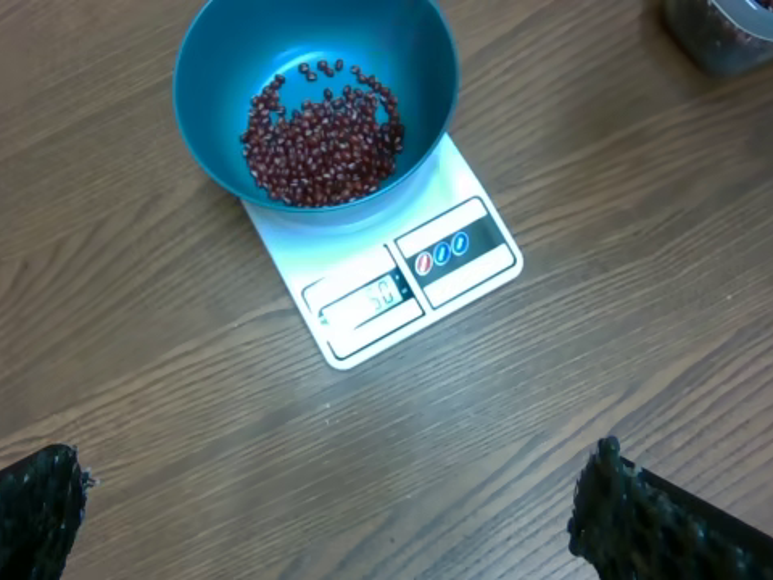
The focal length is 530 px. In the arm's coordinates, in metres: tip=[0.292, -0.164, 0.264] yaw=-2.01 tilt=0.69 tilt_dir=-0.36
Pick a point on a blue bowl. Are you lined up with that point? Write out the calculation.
Blue bowl: at (208, 81)
Going straight down, the gripper lands at: (362, 432)
Gap right in the image ~ -0.097 m
Gap up in the image ~ 0.221 m
Image right, in the arm's axes = (cos(yaw), sin(yaw)) = (cos(-2.01), sin(-2.01)) = (-0.425, -0.905)
Image up, in the arm's axes = (-sin(yaw), cos(yaw)) = (0.905, -0.425)
Move = gap right * image right + gap up * image up = -0.097 * (-0.425, -0.905) + 0.221 * (0.905, -0.425) = (0.241, -0.006) m
Target = tip + move = (0.292, -0.164) + (0.241, -0.006) = (0.533, -0.170) m
Length of the move = sqrt(0.241**2 + (-0.006)**2) = 0.241 m
Lined up (within 0.02 m)? 0.241 >= 0.02, so no
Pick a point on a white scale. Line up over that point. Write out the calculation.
White scale: at (456, 250)
Going straight down, the gripper lands at: (362, 432)
Gap right in the image ~ 0.067 m
Gap up in the image ~ 0.122 m
Image right, in the arm's axes = (cos(yaw), sin(yaw)) = (cos(-2.01), sin(-2.01)) = (-0.425, -0.905)
Image up, in the arm's axes = (-sin(yaw), cos(yaw)) = (0.905, -0.425)
Move = gap right * image right + gap up * image up = 0.067 * (-0.425, -0.905) + 0.122 * (0.905, -0.425) = (0.082, -0.112) m
Target = tip + move = (0.292, -0.164) + (0.082, -0.112) = (0.374, -0.276) m
Length of the move = sqrt(0.082**2 + (-0.112)**2) = 0.139 m
Lined up already (within 0.02 m)? 0.139 >= 0.02, so no
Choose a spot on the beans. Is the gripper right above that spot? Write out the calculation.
Beans: at (322, 137)
Going straight down, the gripper lands at: (362, 432)
Gap right in the image ~ -0.025 m
Gap up in the image ~ 0.195 m
Image right, in the arm's axes = (cos(yaw), sin(yaw)) = (cos(-2.01), sin(-2.01)) = (-0.425, -0.905)
Image up, in the arm's axes = (-sin(yaw), cos(yaw)) = (0.905, -0.425)
Move = gap right * image right + gap up * image up = -0.025 * (-0.425, -0.905) + 0.195 * (0.905, -0.425) = (0.187, -0.060) m
Target = tip + move = (0.292, -0.164) + (0.187, -0.060) = (0.479, -0.224) m
Length of the move = sqrt(0.187**2 + (-0.060)**2) = 0.196 m
Lined up (within 0.02 m)? 0.196 >= 0.02, so no
